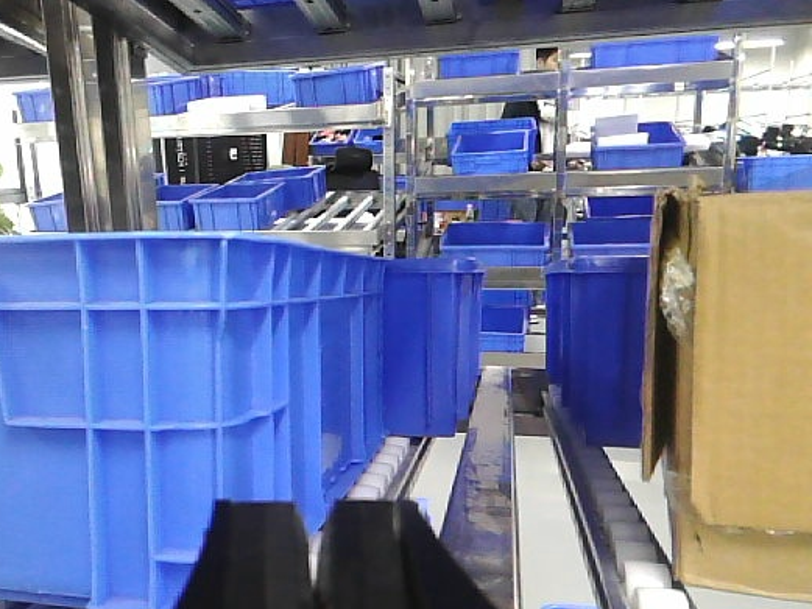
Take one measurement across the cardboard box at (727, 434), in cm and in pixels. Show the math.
True span ~ 19.6 cm
Edge pixels: (727, 195), (727, 586)
Apparent span = 586 - 195 = 391 px
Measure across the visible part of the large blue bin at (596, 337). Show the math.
True span ~ 17.3 cm
Edge pixels: (596, 257), (596, 444)
Apparent span = 444 - 257 = 187 px
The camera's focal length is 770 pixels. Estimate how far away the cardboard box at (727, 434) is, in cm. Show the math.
Distance = focal length * true span / apparent span = 770 * 19.6 / 391 = 38.6 cm
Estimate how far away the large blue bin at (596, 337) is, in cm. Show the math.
Distance = focal length * true span / apparent span = 770 * 17.3 / 187 = 71.2 cm
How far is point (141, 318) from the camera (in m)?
0.33
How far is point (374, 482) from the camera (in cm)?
59.2
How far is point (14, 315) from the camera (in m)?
0.34
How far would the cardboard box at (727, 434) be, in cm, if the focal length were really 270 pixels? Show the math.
Distance = focal length * true span / apparent span = 270 * 19.6 / 391 = 13.5 cm
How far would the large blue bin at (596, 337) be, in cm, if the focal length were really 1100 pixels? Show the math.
Distance = focal length * true span / apparent span = 1100 * 17.3 / 187 = 101.8 cm
